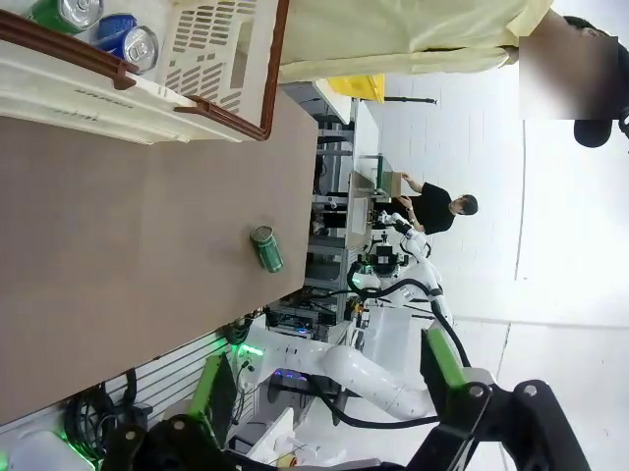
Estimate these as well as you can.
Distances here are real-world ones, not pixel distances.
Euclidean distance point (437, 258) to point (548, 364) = 7.6 ft
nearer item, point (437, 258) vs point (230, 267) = point (230, 267)
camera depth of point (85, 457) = 1.5 ft
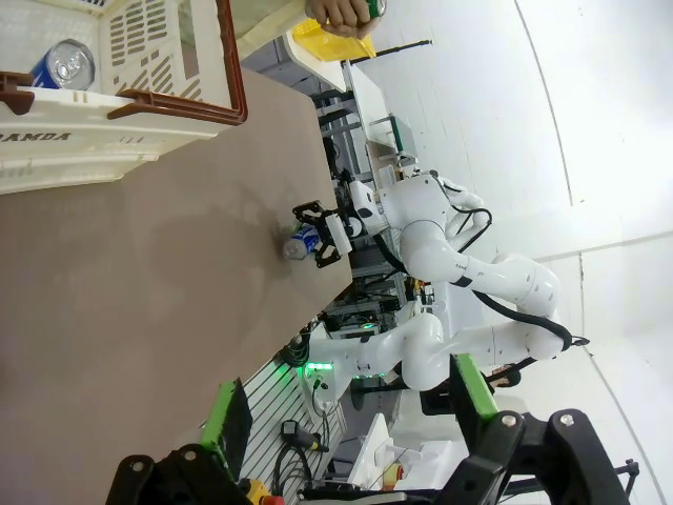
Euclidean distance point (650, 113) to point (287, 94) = 16.1 ft
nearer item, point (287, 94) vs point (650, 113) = point (287, 94)
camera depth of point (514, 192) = 13.6 ft
